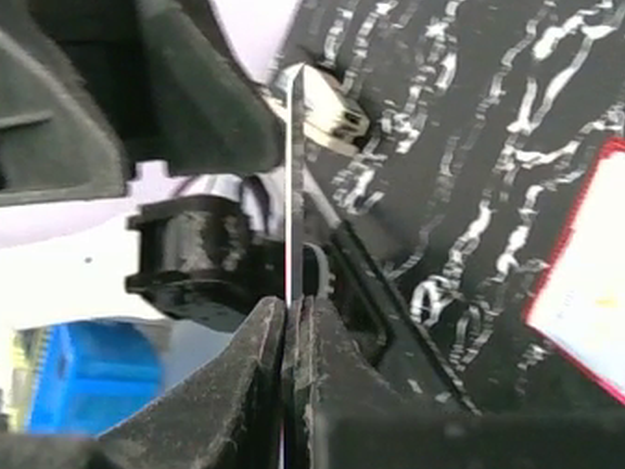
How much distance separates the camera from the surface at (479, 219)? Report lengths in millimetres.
It's roughly 429 mm from the lens.
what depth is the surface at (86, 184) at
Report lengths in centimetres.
I'd estimate 19.0 cm.
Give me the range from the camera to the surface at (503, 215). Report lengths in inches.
The depth is 16.2 in.
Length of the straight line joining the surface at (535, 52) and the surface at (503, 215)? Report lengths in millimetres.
Roughly 95 mm in a straight line.
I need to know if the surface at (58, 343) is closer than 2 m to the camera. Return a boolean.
true
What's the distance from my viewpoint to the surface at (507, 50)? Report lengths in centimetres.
Maybe 43.3 cm.
